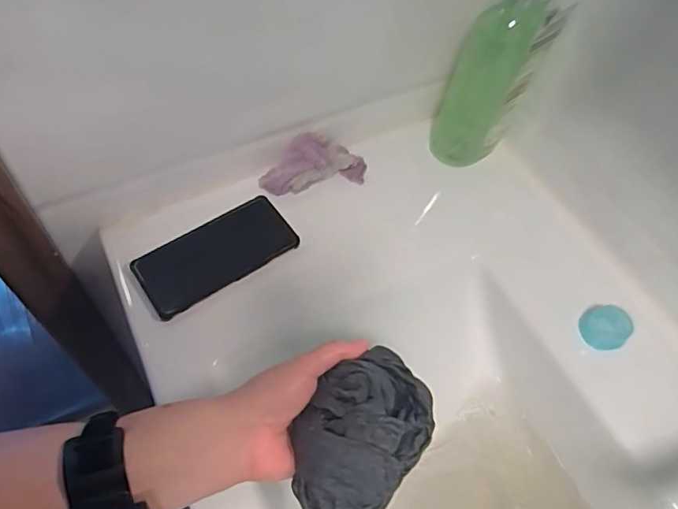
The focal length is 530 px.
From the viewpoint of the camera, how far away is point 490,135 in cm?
65.4

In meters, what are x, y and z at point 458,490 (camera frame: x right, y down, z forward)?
(0.126, 0.253, 0.578)

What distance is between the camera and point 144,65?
443mm

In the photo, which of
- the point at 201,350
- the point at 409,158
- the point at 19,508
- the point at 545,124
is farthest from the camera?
the point at 409,158

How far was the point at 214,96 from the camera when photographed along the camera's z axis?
1.674ft

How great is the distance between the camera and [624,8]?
52.6cm

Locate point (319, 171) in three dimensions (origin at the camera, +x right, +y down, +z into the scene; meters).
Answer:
(-0.024, -0.098, 0.625)

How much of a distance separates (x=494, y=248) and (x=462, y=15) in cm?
29.0

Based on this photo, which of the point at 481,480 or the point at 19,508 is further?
the point at 481,480

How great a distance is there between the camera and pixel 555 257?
671 mm

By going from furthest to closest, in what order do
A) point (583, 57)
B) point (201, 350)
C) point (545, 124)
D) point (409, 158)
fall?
point (409, 158)
point (545, 124)
point (583, 57)
point (201, 350)

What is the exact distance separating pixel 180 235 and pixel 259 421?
28.1cm

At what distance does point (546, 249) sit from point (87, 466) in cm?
56.6

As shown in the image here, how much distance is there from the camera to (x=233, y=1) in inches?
18.21

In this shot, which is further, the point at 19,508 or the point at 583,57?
the point at 583,57

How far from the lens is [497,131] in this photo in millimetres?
657

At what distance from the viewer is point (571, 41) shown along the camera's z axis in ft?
1.860

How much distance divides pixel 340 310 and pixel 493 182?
10.96 inches

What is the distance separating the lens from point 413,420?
15.33 inches

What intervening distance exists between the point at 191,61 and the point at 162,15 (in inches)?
2.34

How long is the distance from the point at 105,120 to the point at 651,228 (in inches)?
22.69

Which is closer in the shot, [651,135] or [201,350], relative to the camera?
[201,350]

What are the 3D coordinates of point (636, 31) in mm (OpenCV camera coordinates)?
(285, -216, 537)
